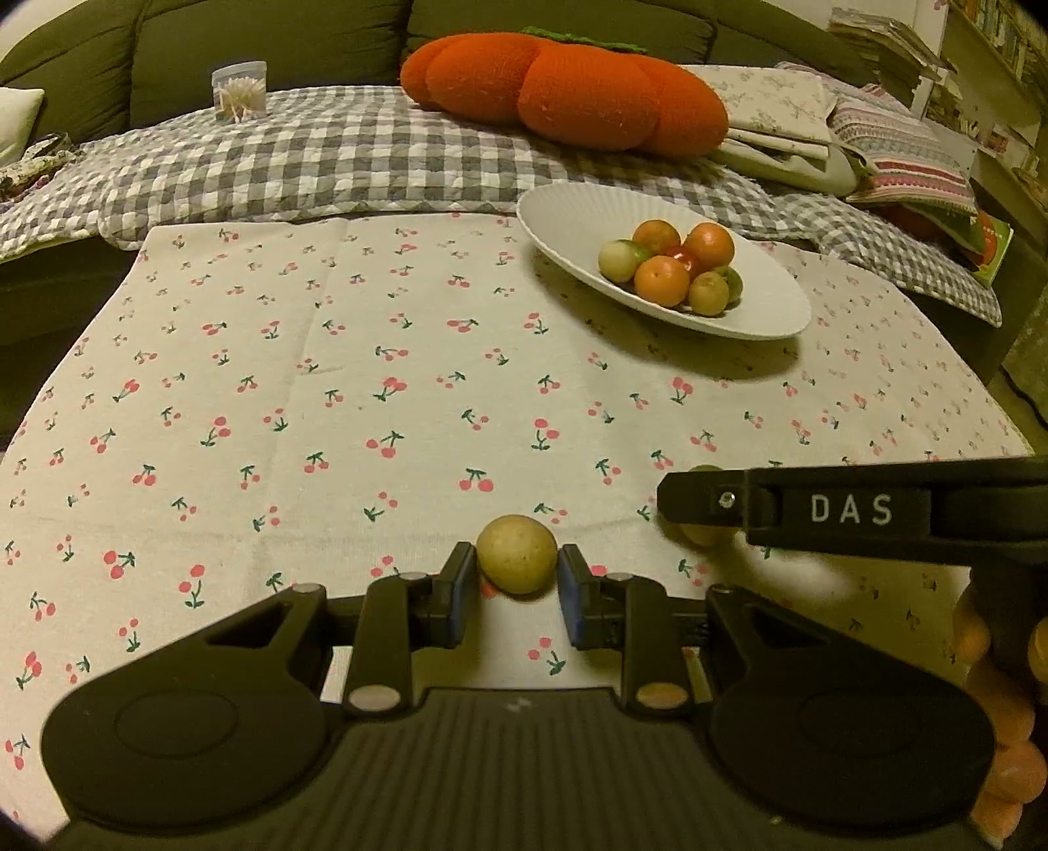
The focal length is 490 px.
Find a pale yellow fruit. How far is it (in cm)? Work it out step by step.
Position in the image: (517, 554)
Edges: (514, 597), (518, 514)
Apparent span = sqrt((518 - 514)**2 + (597 - 514)**2) = 83 px
Physical span ~ 2.7 cm
Depth = focal length * physical span / apparent span = 490 * 2.7 / 83 = 15.9 cm
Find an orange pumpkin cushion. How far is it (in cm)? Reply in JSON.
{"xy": [562, 89], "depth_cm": 33.0}
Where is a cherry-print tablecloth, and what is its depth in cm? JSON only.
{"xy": [327, 392], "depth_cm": 21.7}
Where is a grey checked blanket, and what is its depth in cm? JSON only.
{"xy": [295, 163], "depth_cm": 32.8}
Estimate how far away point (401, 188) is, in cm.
34.8
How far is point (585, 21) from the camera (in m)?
0.639
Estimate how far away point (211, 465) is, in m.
0.179
